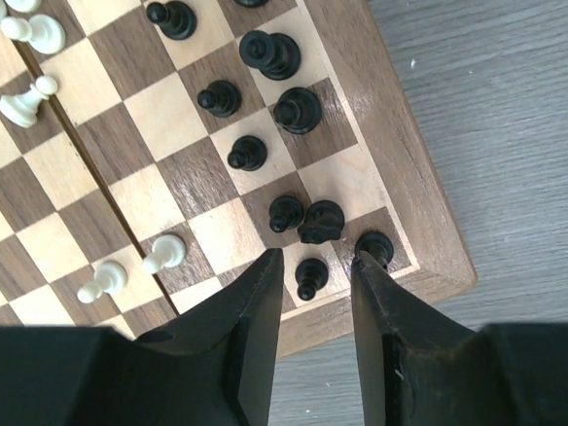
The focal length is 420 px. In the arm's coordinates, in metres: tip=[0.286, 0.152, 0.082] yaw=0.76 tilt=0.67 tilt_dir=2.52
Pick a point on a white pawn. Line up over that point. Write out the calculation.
White pawn: at (17, 105)
Spot straight below the gripper: (324, 235)
Error right in the picture ≈ -0.142 m
Error up in the picture ≈ 0.054 m
Picture right, in the arm's axes = (cos(yaw), sin(yaw)) = (cos(0.76), sin(0.76)) = (0.725, 0.689)
Picture up, in the arm's axes = (-sin(yaw), cos(yaw)) = (-0.689, 0.725)
Move = error right × picture right + error up × picture up = -0.142 × (0.725, 0.689) + 0.054 × (-0.689, 0.725) = (-0.140, -0.059) m
New position = tip + move = (0.286, 0.152) + (-0.140, -0.059) = (0.146, 0.093) m
Distance to move = √((-0.140)² + (-0.059)²) = 0.152 m
Already lined up (within 0.02 m)? 0.152 ≥ 0.02, so no
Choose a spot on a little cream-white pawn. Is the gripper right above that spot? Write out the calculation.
Little cream-white pawn: at (108, 282)
Spot straight below the gripper: (324, 235)
Error right in the picture ≈ -0.110 m
Error up in the picture ≈ -0.032 m
Picture right, in the arm's axes = (cos(yaw), sin(yaw)) = (cos(0.76), sin(0.76)) = (0.725, 0.689)
Picture up, in the arm's axes = (-sin(yaw), cos(yaw)) = (-0.689, 0.725)
Move = error right × picture right + error up × picture up = -0.110 × (0.725, 0.689) + (-0.032) × (-0.689, 0.725) = (-0.058, -0.099) m
New position = tip + move = (0.286, 0.152) + (-0.058, -0.099) = (0.228, 0.053) m
Distance to move = √((-0.058)² + (-0.099)²) = 0.115 m
Lined up (within 0.02 m)? 0.115 ≥ 0.02, so no
